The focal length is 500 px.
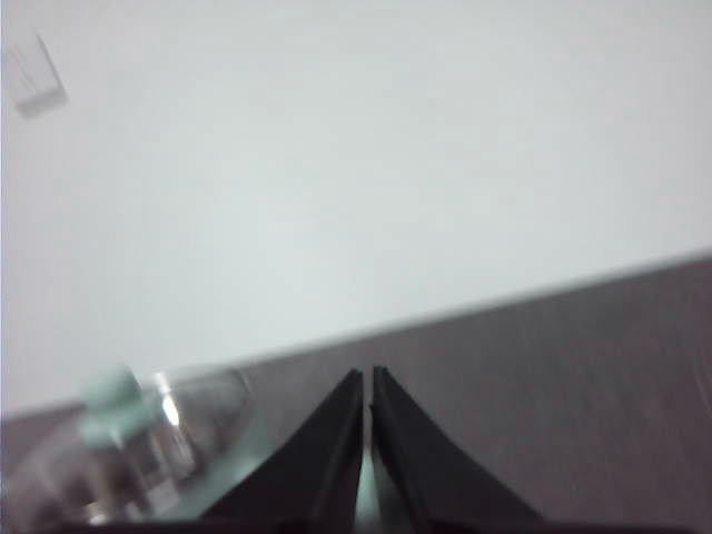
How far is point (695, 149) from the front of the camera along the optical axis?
65.1 centimetres

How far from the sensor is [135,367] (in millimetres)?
882

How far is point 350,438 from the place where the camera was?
0.095 meters

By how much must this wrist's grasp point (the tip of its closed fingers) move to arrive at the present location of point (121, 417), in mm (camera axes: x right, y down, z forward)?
(-151, 65, 189)

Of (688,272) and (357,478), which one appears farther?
(688,272)

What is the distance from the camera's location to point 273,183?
752 mm

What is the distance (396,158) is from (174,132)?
0.334 meters

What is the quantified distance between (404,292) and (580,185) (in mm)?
290

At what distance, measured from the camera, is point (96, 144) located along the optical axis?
77.2cm

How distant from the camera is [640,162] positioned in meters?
0.666

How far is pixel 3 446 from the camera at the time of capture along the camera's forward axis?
812 mm

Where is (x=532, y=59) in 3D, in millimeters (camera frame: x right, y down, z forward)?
(217, -267, 653)

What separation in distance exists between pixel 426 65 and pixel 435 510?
2.234ft

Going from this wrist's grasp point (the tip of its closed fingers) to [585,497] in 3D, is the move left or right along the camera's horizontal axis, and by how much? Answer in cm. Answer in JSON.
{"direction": "right", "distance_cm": 15.5}

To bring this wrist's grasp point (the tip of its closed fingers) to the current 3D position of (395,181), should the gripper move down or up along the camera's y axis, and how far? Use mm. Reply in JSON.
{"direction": "up", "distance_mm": 151}

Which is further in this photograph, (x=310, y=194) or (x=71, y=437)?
(x=310, y=194)

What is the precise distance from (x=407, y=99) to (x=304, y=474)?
0.671 meters

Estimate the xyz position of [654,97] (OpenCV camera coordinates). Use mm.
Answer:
(369, -215, 643)

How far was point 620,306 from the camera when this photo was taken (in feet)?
2.029

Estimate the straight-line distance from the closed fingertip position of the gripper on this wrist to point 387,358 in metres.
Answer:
0.567

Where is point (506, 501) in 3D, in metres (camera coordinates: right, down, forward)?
(0.020, 0.033, 0.070)

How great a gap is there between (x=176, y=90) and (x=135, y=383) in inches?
21.19

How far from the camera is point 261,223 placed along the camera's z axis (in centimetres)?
77.3

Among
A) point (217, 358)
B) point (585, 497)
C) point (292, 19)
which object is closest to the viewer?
point (585, 497)

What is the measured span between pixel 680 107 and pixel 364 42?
416 millimetres

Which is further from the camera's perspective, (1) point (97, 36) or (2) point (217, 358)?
(2) point (217, 358)

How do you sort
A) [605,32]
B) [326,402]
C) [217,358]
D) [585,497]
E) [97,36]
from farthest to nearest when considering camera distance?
[217,358], [97,36], [605,32], [585,497], [326,402]
